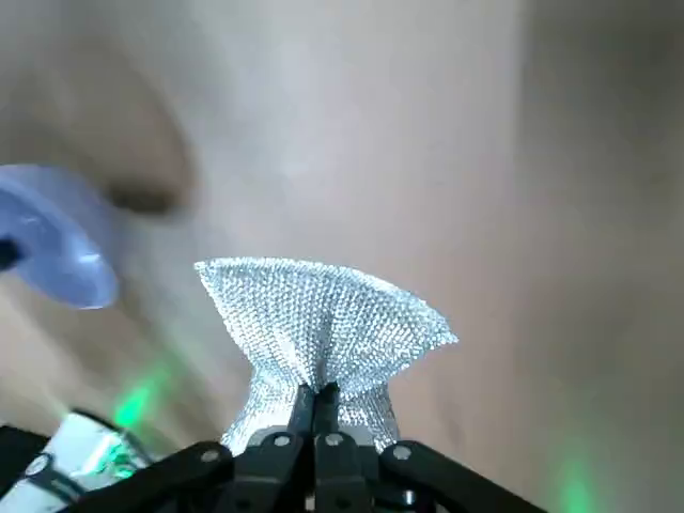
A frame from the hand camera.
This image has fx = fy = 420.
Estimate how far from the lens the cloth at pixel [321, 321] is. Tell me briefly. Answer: About 144 mm.
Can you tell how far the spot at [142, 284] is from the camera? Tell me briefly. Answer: 501 mm.
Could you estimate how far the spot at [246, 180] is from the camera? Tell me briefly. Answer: 339 mm or so.
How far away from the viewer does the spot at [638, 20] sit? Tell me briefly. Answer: About 193 mm from the camera.
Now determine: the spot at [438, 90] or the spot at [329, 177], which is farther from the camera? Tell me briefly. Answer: The spot at [329, 177] is further.
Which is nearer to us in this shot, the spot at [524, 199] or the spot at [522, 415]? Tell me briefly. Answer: That's the spot at [524, 199].
